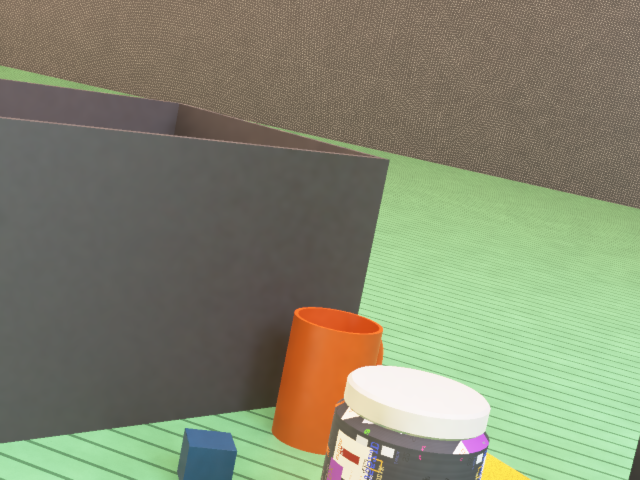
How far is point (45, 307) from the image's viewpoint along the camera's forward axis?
0.724m

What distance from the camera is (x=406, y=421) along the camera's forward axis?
1.852 feet

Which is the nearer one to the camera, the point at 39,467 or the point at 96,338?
the point at 39,467

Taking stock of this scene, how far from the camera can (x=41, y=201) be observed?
70.1 centimetres

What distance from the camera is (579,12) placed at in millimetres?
3762

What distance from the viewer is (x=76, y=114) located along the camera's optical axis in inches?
41.05

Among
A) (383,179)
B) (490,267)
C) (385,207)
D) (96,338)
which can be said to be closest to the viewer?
(96,338)

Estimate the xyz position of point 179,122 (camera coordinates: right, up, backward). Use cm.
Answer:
(-14.7, 12.3, -112.6)

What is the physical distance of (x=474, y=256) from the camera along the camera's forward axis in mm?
1947

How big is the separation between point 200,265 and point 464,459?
1.012ft

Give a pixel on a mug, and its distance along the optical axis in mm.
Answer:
[321, 372], 811 mm

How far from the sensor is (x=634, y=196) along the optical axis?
3744 millimetres

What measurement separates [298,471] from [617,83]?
321.5cm

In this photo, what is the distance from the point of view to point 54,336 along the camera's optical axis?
0.735 metres

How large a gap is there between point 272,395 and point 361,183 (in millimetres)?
195

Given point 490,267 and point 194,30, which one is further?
point 194,30

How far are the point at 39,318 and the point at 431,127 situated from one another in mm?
3360

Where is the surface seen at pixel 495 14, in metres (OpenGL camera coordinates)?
(0.633, 0.814, -3.871)
